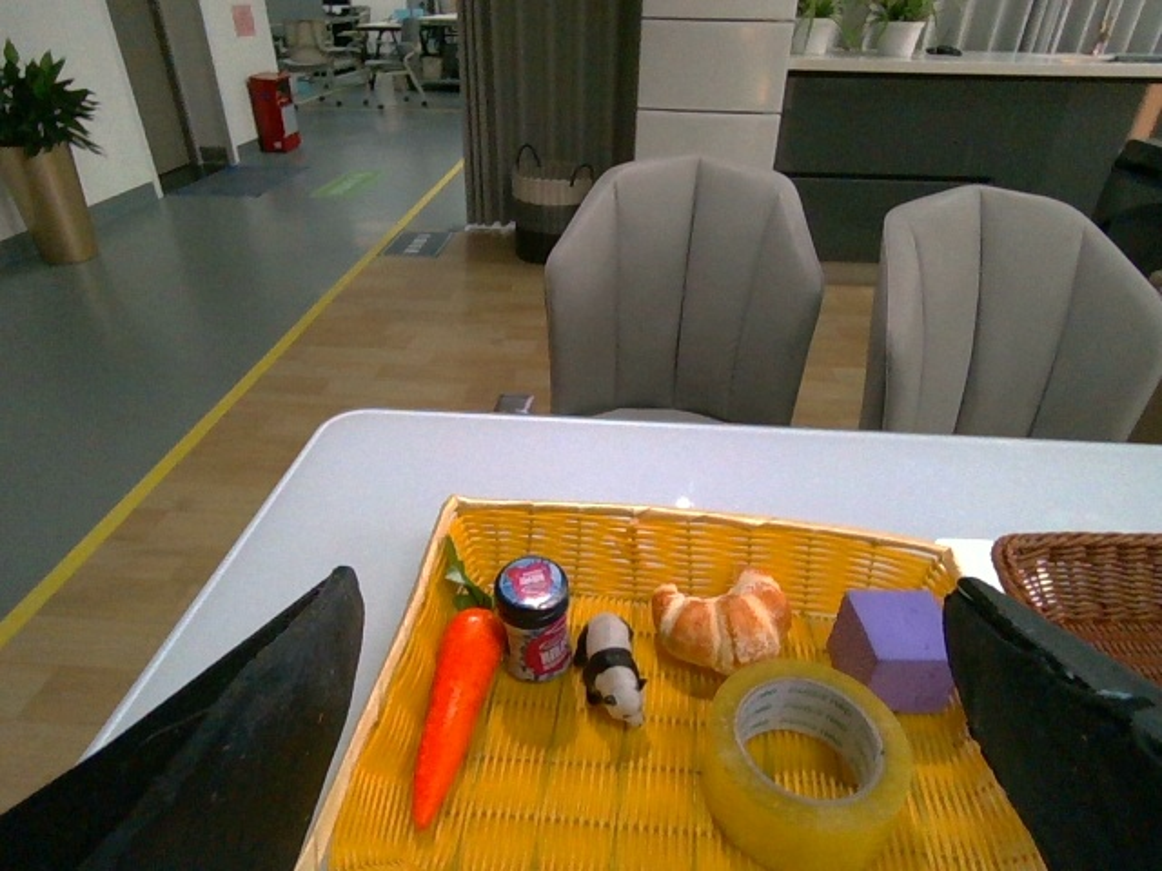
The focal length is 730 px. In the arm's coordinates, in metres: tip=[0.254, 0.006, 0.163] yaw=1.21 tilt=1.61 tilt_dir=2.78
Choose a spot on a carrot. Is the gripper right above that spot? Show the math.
Carrot: at (469, 654)
Where the gripper would land: below the image
Offset right in the image ≈ -0.071 m
Offset up in the image ≈ 0.271 m
Image right, in the arm's axes = (cos(yaw), sin(yaw)) = (cos(1.21), sin(1.21)) = (0.353, 0.936)
Image up, in the arm's axes = (-sin(yaw), cos(yaw)) = (-0.936, 0.353)
Move = offset right × image right + offset up × image up = -0.071 × (0.353, 0.936) + 0.271 × (-0.936, 0.353) = (-0.279, 0.029) m
Goal = tip + move = (0.254, 0.006) + (-0.279, 0.029) = (-0.025, 0.035) m
Length of the move = √((-0.279)² + 0.029²) = 0.281 m
Lined up (within 0.02 m)? 0.281 ≥ 0.02, so no
